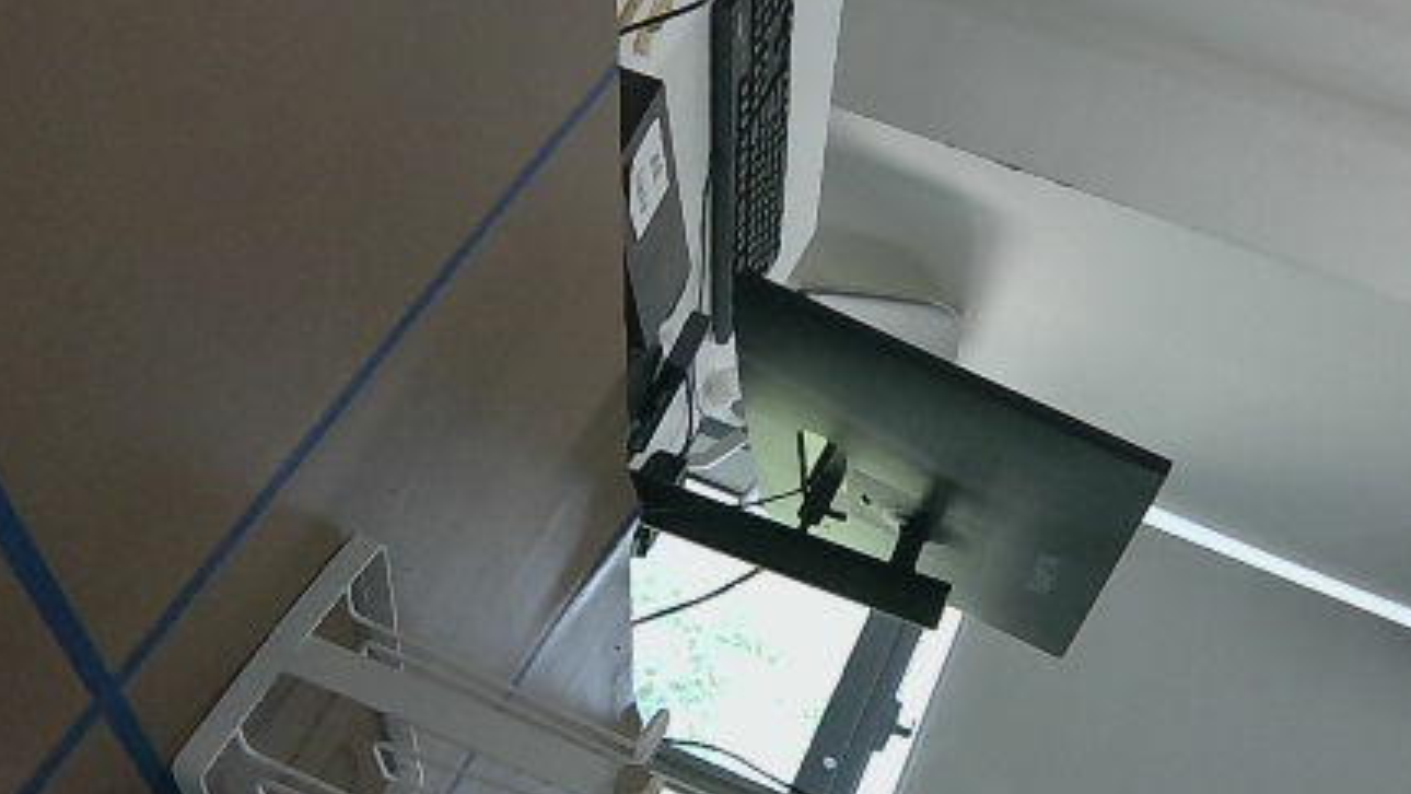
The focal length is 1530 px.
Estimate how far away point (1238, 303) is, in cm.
241.5
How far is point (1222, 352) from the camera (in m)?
2.504
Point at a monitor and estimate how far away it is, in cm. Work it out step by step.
Position in the image: (900, 457)
Opposite edges: (743, 390), (1117, 560)
Apparent size = √((1117 − 743)² + (560 − 390)²) = 411 px
True size ≈ 31.0 cm
Distance = focal length × true size / apparent size = 1530 × 31.0 / 411 = 115.4 cm
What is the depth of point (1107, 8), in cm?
254.3
